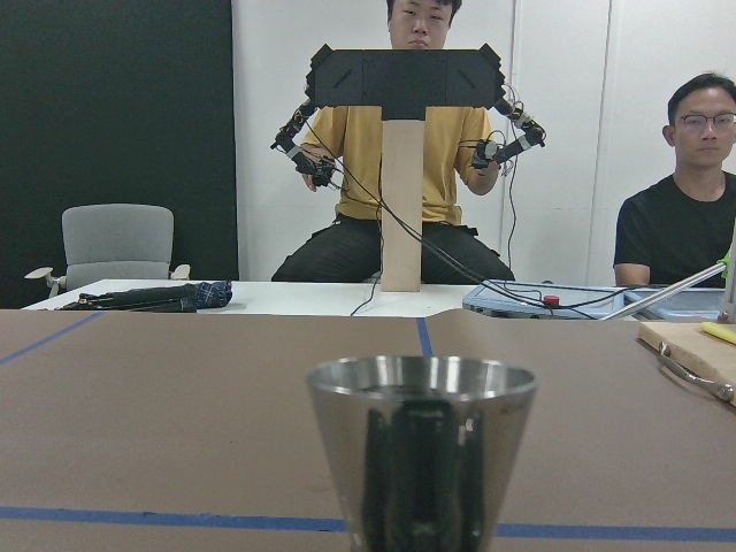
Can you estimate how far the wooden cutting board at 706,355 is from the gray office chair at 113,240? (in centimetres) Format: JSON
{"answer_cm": 227.1}
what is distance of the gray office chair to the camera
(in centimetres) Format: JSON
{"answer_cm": 226.4}
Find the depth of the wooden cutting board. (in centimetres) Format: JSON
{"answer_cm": 48.1}
